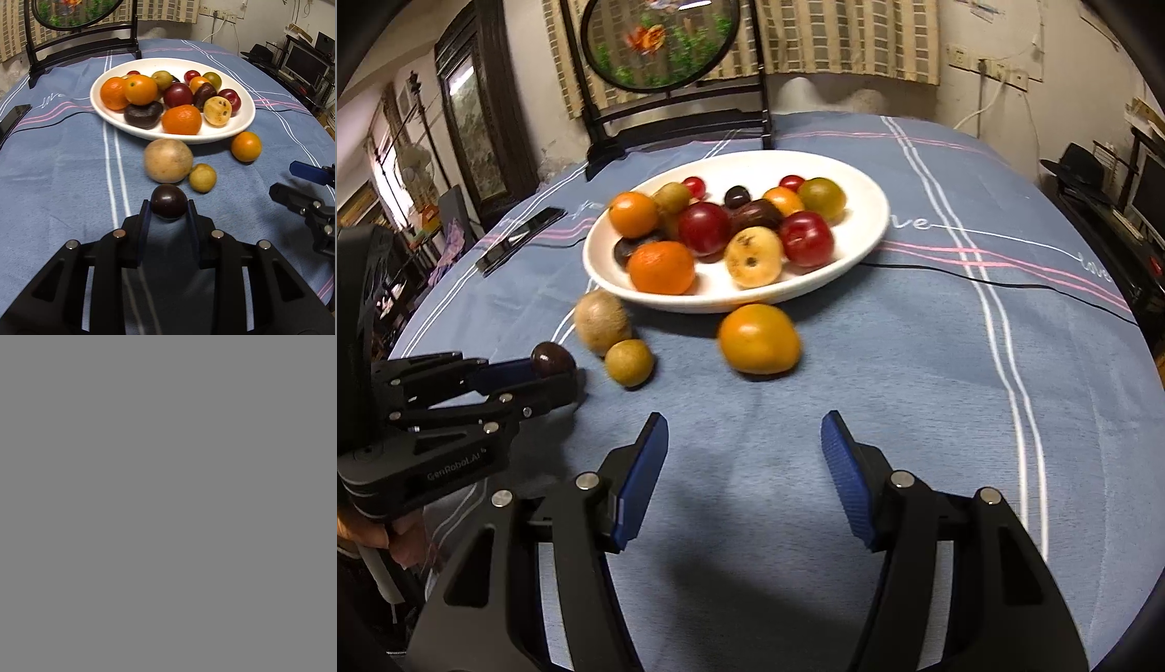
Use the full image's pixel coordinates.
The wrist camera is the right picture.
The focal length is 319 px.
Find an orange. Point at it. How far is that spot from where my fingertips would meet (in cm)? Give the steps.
Where the fingertips would meet: at (749, 425), depth ≈ 12.9 cm
Orange: at (759, 338), depth ≈ 15.2 cm
Ahead = object depth - fingertip depth = 15.2 - 12.9 = 2.3 cm
Right of the fingertips ≈ 0.5 cm
Down from the fingertips ≈ -3.5 cm
Total distance = sqrt(ahead^2 + right^2 + down^2) = sqrt(2.3^2 + 0.5^2 + (-3.5)^2) = 4.2 cm
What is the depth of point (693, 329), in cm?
20.0
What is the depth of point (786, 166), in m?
0.310
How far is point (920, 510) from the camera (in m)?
0.060
